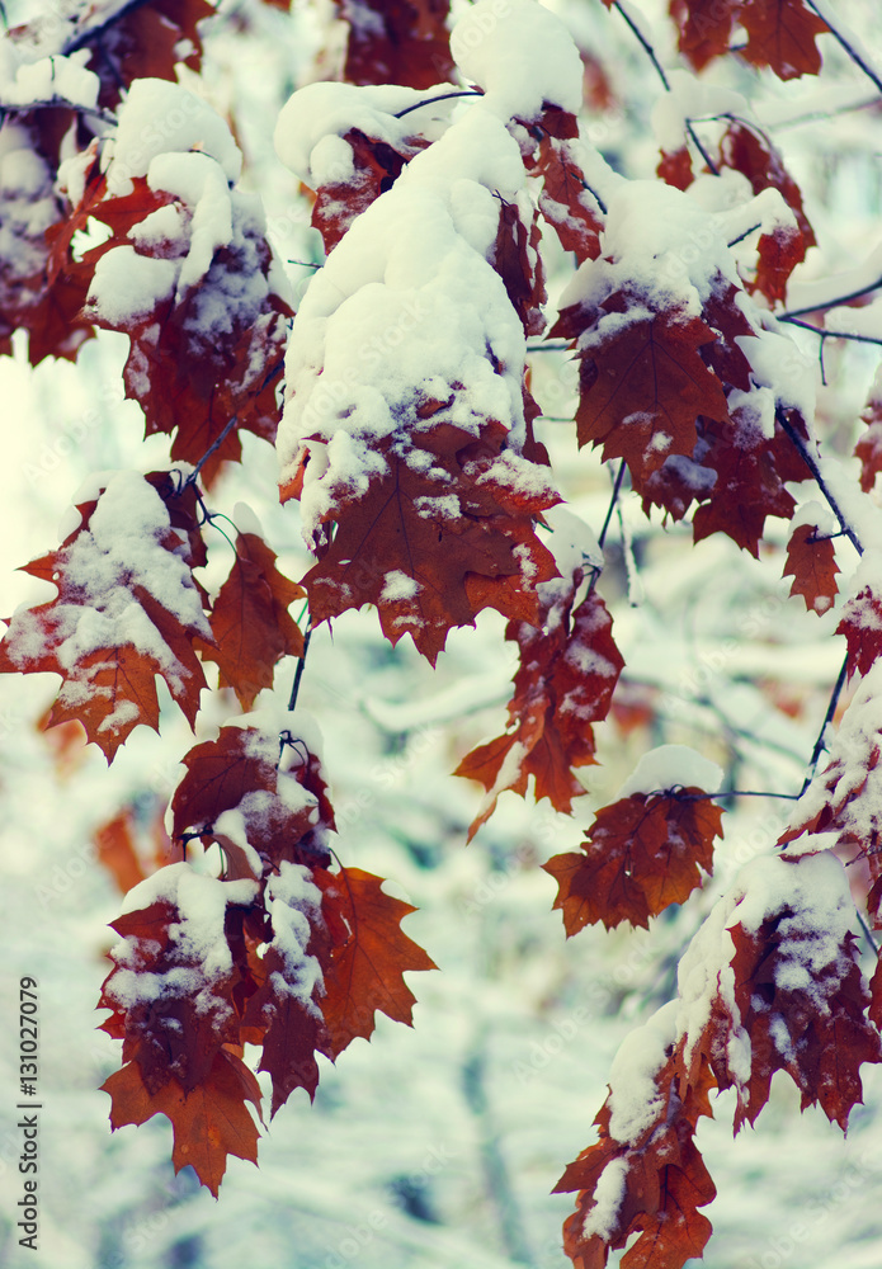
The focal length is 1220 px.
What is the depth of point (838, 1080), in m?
0.601
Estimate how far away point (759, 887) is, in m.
0.598
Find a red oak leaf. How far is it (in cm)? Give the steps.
Position in the image: (435, 542)
Opposite edges: (311, 613), (542, 473)
Size in pixels = √((542 − 311)² + (613 − 473)²) = 270 px
Actual size ≈ 11.1 cm
Distance = focal length × actual size ÷ size in pixels = 1220 × 11.1 ÷ 270 = 50.2 cm
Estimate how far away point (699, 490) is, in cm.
66.9
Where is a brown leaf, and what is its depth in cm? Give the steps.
Position in the image: (363, 957)
Opposite edges: (358, 868), (368, 1038)
Size in pixels = √((368 − 358)² + (1038 − 868)²) = 170 px
Actual size ≈ 9.4 cm
Distance = focal length × actual size ÷ size in pixels = 1220 × 9.4 ÷ 170 = 67.5 cm
